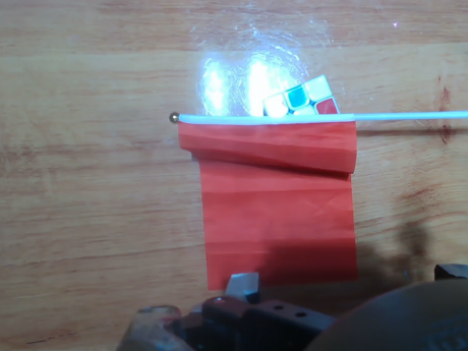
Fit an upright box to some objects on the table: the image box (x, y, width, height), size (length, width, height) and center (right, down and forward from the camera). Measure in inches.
1. red flag: [179, 122, 178, 168], [5.8, 5.5, 2.6], [1.4, 1.1, 15.4] in

